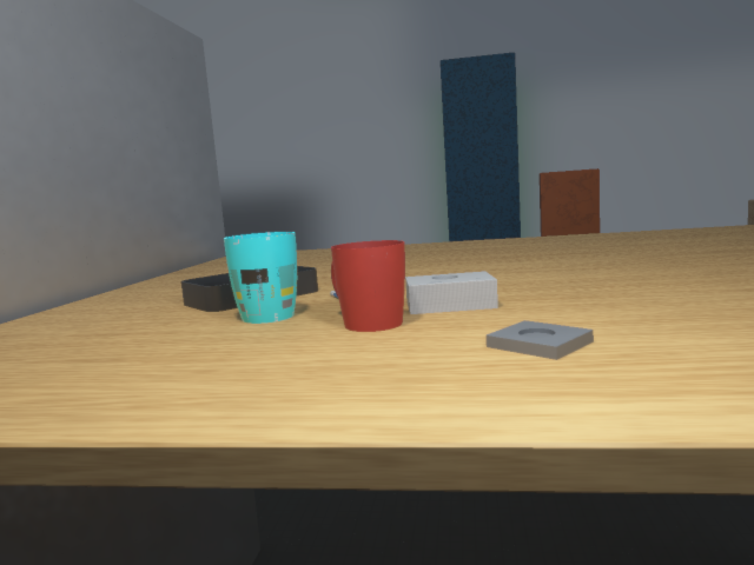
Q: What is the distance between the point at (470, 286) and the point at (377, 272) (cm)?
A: 13.5
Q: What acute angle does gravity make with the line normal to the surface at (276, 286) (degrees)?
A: 83
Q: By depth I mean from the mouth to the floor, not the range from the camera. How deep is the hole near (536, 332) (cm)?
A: 0.4
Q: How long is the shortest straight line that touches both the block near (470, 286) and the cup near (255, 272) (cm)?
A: 13.4
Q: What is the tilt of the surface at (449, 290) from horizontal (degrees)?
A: 90
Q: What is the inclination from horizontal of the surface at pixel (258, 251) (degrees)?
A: 89
